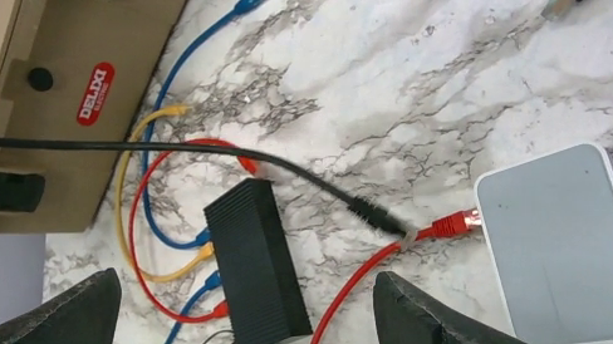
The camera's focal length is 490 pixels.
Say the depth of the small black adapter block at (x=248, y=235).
0.421 metres from the camera.
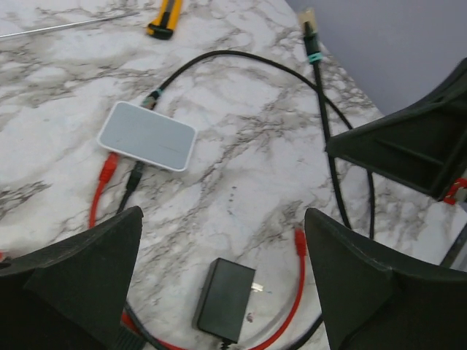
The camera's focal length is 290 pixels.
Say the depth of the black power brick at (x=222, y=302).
0.280 metres from the camera.
